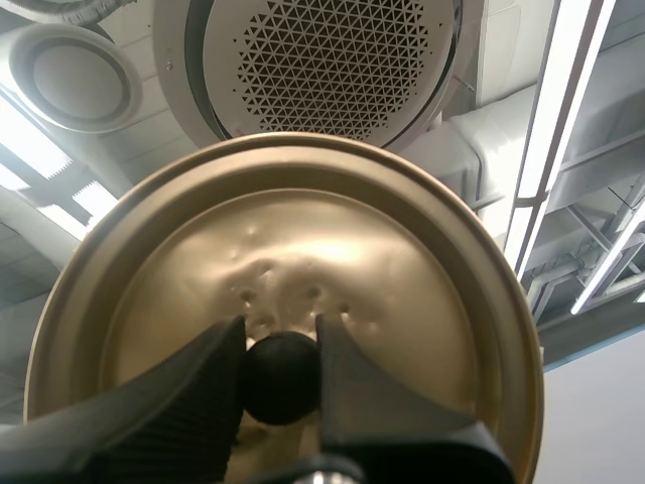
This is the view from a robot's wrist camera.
(1) Range to point [146, 73] (m)?
Solution: 1.93
(2) Would you say point [189, 48] sits under 2 m away from the camera?
Solution: Yes.
(3) From point [138, 77], how far is point [53, 171] (m)?
Solution: 0.46
(4) Does point [164, 20] or point [543, 80] sit farther from the camera?
Solution: point [543, 80]
(5) Checking: how far is point [189, 48] from point [543, 80] (m)?
Solution: 1.43
(6) Distance of point [53, 171] from the lens (m)?
Solution: 1.33
